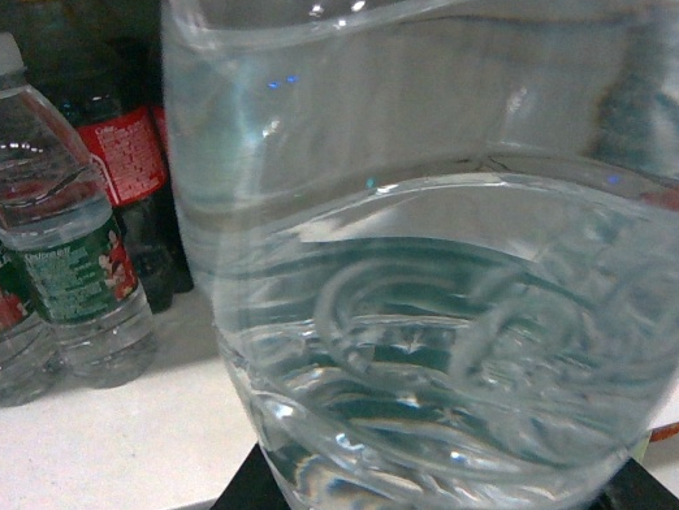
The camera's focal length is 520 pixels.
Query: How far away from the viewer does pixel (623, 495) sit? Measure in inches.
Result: Estimated at 2.6 inches.
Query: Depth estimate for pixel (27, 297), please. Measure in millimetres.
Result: Roughly 343 millimetres.
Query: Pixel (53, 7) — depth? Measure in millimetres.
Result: It's 352 millimetres away.
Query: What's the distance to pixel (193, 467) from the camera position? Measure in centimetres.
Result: 31.0 centimetres or so.
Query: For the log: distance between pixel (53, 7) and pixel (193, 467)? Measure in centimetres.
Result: I'd say 31.0 centimetres.
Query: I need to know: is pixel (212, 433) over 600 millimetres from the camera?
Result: no
